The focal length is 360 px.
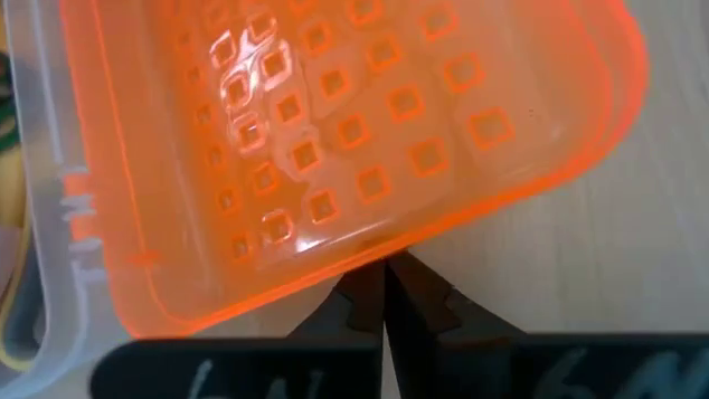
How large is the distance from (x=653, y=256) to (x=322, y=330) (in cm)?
10.0

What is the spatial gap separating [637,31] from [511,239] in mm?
78

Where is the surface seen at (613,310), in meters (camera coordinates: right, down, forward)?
(0.073, 0.031, 0.102)

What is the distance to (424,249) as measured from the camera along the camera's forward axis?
0.117 meters

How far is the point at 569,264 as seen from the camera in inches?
4.21

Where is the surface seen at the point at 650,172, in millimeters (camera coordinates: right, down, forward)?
(87, -8, 107)

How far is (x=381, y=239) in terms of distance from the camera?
0.120 meters

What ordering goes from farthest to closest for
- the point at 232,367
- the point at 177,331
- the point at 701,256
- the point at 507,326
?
the point at 177,331, the point at 701,256, the point at 507,326, the point at 232,367

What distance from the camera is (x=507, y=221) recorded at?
0.113 meters

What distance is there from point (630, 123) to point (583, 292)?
5.3cm

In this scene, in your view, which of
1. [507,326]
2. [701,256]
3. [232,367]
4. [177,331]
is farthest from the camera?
[177,331]

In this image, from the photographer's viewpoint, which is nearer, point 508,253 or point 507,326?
point 507,326

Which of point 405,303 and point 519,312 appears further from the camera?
point 519,312

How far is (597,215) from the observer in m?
0.108

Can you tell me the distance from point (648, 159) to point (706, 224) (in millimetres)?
23

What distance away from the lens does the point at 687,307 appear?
99 mm

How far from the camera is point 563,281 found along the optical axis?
106 mm

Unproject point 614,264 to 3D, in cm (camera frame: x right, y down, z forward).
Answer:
(7.5, 1.9, 10.4)

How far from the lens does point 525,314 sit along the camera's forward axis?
0.351 feet

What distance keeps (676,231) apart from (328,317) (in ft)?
0.340

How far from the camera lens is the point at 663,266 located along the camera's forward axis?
0.334 ft

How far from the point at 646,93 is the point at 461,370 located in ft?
0.360

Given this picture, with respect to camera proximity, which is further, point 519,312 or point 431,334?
point 519,312
